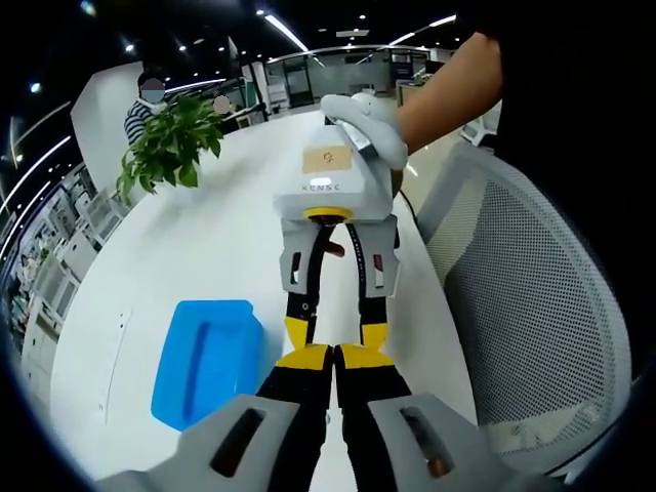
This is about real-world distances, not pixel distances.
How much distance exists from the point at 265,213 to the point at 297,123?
1.005 metres

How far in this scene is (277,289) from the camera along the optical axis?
0.985ft

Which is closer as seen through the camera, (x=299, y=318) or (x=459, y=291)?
(x=299, y=318)

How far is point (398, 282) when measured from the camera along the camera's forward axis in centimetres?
28.0

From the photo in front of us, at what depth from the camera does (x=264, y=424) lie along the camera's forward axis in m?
0.043

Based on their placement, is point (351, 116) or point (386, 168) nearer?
point (351, 116)

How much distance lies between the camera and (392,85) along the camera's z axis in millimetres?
4468

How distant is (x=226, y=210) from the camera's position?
1.621ft

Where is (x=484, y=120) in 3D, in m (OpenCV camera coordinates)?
(1.437, -1.201, 1.403)

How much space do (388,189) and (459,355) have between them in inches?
8.00

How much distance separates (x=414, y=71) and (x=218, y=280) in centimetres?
623.0

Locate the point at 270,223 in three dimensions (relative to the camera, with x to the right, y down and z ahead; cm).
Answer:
(-12.4, -4.7, 41.9)

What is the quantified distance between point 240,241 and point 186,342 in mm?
222

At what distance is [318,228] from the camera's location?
17.1cm

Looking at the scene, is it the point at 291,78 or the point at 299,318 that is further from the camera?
the point at 291,78

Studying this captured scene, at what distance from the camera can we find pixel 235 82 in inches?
152.55

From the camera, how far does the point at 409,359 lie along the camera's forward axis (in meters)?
0.204
